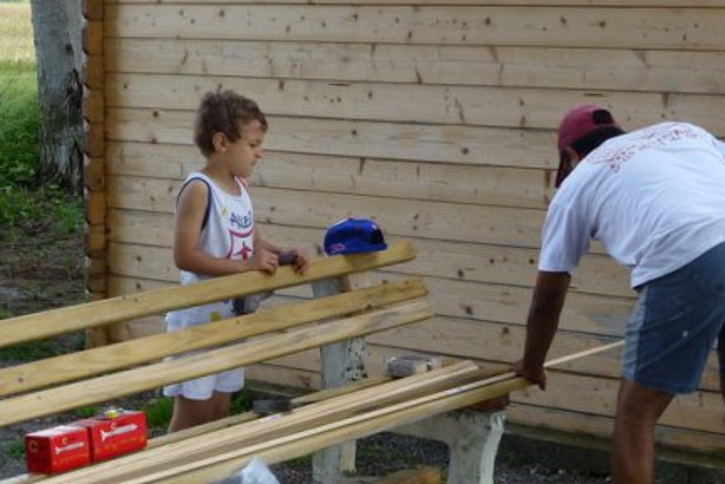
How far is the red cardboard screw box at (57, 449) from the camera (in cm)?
453.1
